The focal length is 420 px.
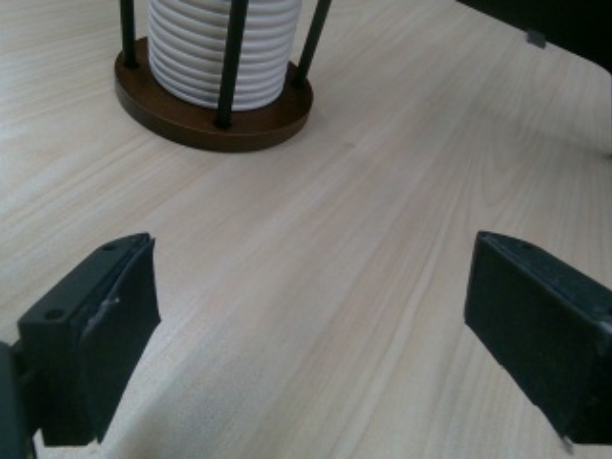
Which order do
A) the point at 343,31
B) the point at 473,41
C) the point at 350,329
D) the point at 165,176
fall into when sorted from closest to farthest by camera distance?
the point at 350,329, the point at 165,176, the point at 343,31, the point at 473,41

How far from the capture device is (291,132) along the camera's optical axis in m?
0.218

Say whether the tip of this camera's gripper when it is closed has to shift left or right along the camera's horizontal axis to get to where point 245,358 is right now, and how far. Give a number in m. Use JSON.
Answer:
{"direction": "left", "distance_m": 0.020}

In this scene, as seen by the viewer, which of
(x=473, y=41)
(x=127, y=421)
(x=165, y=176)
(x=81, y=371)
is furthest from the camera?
(x=473, y=41)

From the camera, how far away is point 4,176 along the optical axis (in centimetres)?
15.3

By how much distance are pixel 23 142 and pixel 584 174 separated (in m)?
0.334

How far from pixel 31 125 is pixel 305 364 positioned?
6.18 inches

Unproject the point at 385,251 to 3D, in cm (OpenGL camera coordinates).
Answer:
(3.5, -1.0, -18.8)

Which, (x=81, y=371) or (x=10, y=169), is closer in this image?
(x=81, y=371)

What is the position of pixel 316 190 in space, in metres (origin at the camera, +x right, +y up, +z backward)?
(0.005, 0.019, -0.203)

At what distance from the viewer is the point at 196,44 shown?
0.179 m

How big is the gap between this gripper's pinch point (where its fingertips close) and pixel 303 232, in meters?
0.068

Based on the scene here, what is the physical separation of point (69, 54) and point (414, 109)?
8.50 inches

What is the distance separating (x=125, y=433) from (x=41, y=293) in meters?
0.054

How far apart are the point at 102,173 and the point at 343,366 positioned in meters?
0.124

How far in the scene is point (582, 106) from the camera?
1.266 ft

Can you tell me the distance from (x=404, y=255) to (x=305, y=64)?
0.388 feet

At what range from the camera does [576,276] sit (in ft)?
0.260

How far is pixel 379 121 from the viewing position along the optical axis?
265 mm

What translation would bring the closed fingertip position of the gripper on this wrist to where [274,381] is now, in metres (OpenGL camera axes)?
(-0.010, -0.041, -0.019)

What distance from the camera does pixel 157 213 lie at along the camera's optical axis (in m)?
0.164

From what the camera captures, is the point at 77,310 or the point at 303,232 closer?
the point at 77,310

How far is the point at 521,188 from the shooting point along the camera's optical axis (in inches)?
10.19

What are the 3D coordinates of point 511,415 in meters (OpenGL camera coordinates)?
(0.072, -0.066, -0.151)

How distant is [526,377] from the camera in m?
0.082

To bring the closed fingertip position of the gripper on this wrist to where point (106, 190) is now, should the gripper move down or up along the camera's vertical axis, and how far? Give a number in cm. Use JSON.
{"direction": "up", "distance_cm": 2.4}
